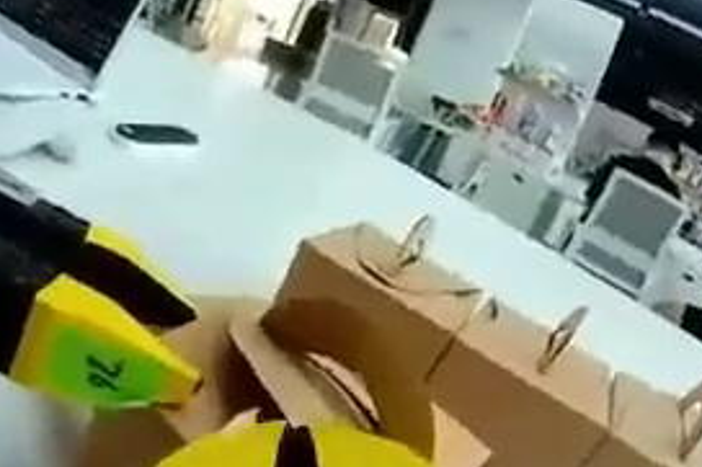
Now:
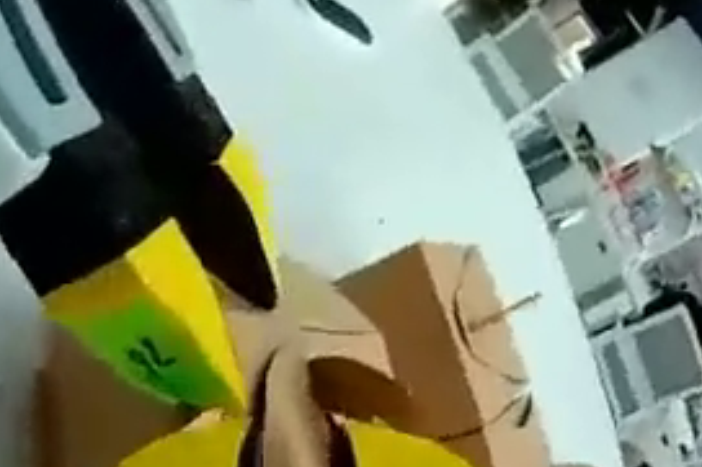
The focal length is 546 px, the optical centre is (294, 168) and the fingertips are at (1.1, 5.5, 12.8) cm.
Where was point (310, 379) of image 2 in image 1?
[271, 338]
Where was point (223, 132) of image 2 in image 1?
[80, 224]
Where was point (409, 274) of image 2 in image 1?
[311, 266]
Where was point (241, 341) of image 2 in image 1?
[178, 352]
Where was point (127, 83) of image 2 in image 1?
out of view
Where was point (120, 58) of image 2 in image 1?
out of view
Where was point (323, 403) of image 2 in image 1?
[296, 352]
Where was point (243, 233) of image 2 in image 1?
[136, 276]
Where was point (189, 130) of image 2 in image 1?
[52, 228]
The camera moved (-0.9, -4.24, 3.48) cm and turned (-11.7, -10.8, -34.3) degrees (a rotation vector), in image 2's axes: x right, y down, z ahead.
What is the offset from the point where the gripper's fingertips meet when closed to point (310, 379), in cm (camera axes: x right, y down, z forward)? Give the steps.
In image 1: (271, 338)
Lens distortion: small
Corrected for the turn = (271, 338) rotated by (11.7, 10.8, 34.3) degrees = (311, 216)
Disparity in y = 216 − 379 = -163 px
Pixels from centre = 216 − 168 = 48 px
Depth = (focal length × move down − pixels from centre × move ahead) / disparity = (546 × (-4.24) − 48 × 3.48) / (-163) = (-2315.04 − 167.04) / (-163) = -2482.08 / (-163) = 15.2 cm
Right of the camera ≈ 0.5 cm
Down from the camera ≈ 6.3 cm
Offset = (right, down, depth) − fingertips = (0.5, 6.3, 15.2) − (1.1, 5.5, 12.8) = (-0.6, 0.8, 2.4) cm
If I closed now, would that point be between the fingertips? no
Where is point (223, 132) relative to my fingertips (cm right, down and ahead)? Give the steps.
In image 1: (80, 224)
Lens distortion: small
Corrected for the turn = (80, 224) rotated by (11.7, 10.8, 34.3) degrees = (221, 21)
Disparity in y = 21 − 132 = -111 px
Pixels from centre = 21 − 168 = -147 px
Depth = (focal length × move down − pixels from centre × move ahead) / disparity = (546 × (-4.24) − (-147) × 3.48) / (-111) = (-2315.04 − (-511.56)) / (-111) = -1803.48 / (-111) = 16.2 cm
Right of the camera = (x − centre x) × depth / focal length = (223 − 294) × 16.2 / 546 = -2.1 cm
Down from the camera = (y − centre y) × depth / focal length = (132 − 168) × 16.2 / 546 = -1.1 cm
Offset = (right, down, depth) − fingertips = (-2.1, -1.1, 16.2) − (1.1, 5.5, 12.8) = (-3.2, -6.6, 3.4) cm
If I closed now, would that point be between the fingertips? no
